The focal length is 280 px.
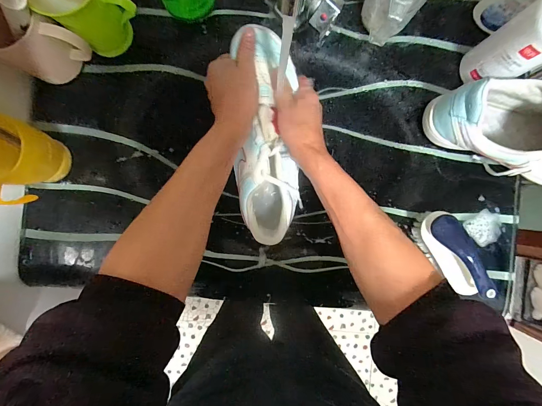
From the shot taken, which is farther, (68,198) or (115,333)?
(68,198)

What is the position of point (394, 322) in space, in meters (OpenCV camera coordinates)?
(0.124, 0.121, 0.281)

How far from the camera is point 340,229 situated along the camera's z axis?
0.338 metres

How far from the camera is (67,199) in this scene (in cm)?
43.7

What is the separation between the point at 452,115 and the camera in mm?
380

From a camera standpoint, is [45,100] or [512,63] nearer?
[512,63]

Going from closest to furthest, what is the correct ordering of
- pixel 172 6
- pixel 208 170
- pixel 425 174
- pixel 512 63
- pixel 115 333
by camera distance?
1. pixel 115 333
2. pixel 208 170
3. pixel 512 63
4. pixel 172 6
5. pixel 425 174

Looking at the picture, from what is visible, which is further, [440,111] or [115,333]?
[440,111]

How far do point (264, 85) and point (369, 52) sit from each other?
0.194 metres

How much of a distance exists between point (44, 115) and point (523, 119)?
2.400ft

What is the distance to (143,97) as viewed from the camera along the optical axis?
458 millimetres

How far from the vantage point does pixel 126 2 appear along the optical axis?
0.348m

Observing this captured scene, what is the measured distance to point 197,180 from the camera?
0.967 ft

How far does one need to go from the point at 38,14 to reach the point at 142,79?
0.140 m

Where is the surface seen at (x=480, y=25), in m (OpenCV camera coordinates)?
(0.330, -0.280, 0.440)

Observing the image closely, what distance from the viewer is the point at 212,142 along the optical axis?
0.314m

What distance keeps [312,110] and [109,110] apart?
0.325 m

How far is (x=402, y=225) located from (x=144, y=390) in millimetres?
402

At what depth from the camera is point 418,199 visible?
474mm

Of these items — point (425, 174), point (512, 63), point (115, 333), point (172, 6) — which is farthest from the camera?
point (425, 174)

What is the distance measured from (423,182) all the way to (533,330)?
1096 mm

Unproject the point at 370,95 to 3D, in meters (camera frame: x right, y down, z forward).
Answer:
(0.166, -0.180, 0.466)

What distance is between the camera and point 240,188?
1.343 feet
